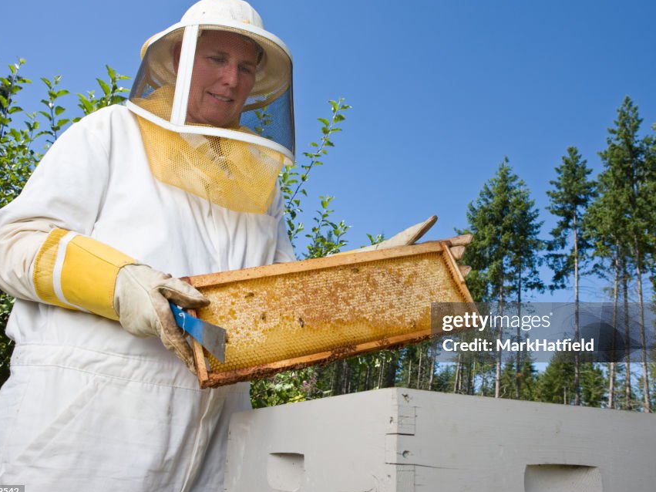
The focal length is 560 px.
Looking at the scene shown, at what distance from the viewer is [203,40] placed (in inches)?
75.1

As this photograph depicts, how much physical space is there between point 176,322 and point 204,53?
981mm

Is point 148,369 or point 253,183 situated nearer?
point 148,369

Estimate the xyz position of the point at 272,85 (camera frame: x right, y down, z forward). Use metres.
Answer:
(-0.21, -0.62, 2.20)

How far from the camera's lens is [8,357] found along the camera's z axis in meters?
3.15

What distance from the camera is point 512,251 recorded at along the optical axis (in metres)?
33.2

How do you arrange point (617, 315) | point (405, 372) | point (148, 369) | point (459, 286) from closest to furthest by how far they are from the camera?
point (148, 369) → point (459, 286) → point (617, 315) → point (405, 372)

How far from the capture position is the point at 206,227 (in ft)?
6.24

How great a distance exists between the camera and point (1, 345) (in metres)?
3.25

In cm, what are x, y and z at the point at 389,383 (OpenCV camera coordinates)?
(298, 664, 2716)

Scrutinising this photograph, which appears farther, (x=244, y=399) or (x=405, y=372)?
(x=405, y=372)

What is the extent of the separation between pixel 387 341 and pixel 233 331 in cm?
48

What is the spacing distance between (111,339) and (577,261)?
33376 mm

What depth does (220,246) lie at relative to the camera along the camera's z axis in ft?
6.20

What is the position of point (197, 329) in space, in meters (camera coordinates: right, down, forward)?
(-0.32, 0.20, 1.39)

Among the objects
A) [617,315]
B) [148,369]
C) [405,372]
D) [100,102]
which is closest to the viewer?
[148,369]

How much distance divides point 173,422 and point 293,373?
7.76 feet

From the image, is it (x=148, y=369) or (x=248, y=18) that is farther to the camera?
(x=248, y=18)

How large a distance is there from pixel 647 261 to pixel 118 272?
102 feet

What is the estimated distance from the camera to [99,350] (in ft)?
5.07

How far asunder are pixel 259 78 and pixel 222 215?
24.2 inches

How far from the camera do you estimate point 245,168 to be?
1887mm

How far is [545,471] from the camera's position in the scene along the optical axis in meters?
1.43
